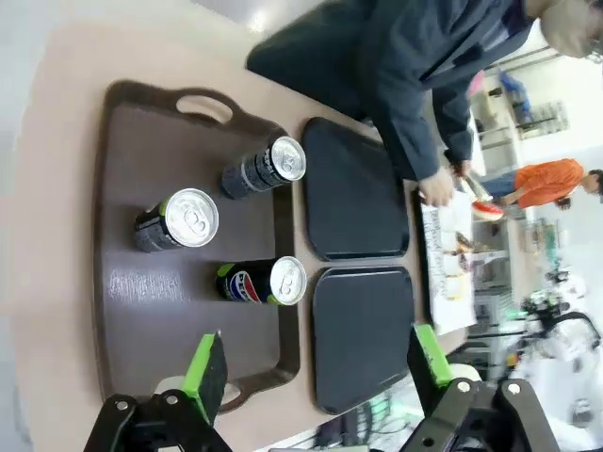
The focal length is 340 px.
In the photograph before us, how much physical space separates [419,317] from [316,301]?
1.211 feet

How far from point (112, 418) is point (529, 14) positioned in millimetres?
782

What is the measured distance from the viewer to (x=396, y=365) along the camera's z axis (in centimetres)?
69.2

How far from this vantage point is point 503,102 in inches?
101.39

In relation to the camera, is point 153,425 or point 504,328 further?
point 504,328

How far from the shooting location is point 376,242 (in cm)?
69.0

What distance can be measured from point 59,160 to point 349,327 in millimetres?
523

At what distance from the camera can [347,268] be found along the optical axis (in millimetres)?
614

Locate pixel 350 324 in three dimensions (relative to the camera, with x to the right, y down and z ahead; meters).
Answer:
(0.088, 0.170, 0.601)

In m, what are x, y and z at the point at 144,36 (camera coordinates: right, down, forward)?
(-0.217, -0.270, 0.384)

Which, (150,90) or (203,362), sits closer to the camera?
(203,362)

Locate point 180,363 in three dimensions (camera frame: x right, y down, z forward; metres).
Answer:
(-0.148, 0.162, 0.377)

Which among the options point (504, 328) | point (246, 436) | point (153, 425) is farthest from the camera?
point (504, 328)

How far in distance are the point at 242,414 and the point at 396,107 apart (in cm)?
56.1

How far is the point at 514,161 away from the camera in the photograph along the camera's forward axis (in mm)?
2473

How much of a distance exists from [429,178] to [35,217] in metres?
0.690

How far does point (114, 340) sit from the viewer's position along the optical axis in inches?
12.86

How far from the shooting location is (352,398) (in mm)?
582

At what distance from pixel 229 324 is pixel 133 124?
0.928ft

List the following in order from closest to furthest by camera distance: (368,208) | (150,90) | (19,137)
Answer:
(19,137)
(150,90)
(368,208)

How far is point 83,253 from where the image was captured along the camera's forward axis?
12.47 inches

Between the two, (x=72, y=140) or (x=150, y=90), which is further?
(x=150, y=90)

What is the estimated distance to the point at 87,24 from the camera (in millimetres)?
322
